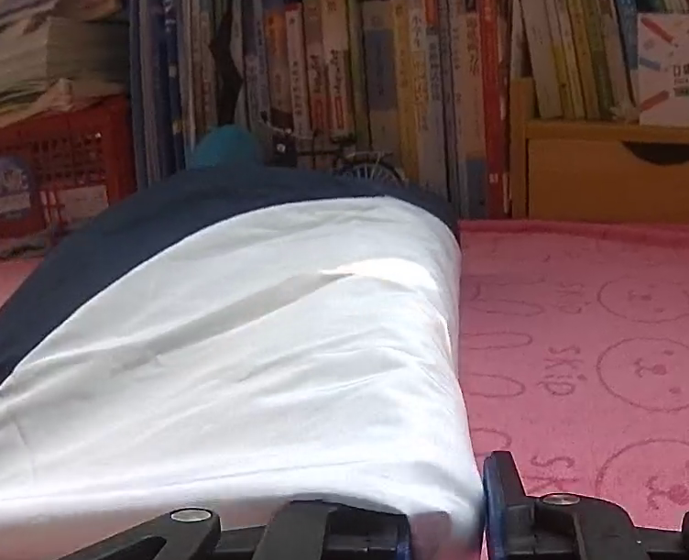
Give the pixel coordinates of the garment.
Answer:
(257,354)

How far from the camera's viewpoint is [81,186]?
67.7 centimetres

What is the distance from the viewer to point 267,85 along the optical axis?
63.3cm

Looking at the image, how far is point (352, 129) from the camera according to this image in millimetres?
632

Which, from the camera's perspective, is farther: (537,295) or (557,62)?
(557,62)

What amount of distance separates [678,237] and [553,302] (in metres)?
0.157

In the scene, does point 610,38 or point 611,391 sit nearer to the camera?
point 611,391

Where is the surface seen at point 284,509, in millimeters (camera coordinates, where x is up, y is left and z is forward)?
(-33, 10, 97)

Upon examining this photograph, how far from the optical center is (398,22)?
597mm

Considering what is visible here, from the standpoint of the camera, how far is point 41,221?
0.706m

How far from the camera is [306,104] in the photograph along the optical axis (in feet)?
2.080

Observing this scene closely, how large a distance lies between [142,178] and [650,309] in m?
0.489

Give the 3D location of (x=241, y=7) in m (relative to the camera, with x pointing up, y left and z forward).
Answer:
(0.255, 0.103, 0.609)

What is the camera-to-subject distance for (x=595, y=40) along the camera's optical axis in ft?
1.851

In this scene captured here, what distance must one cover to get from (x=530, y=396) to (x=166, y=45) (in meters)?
0.498

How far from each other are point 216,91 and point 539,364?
42.9 cm

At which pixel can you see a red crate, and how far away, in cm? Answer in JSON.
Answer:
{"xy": [19, 180], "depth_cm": 70.5}

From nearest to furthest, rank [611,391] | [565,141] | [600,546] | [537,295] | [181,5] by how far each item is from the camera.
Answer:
1. [600,546]
2. [611,391]
3. [537,295]
4. [565,141]
5. [181,5]

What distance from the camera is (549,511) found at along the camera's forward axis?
95 mm
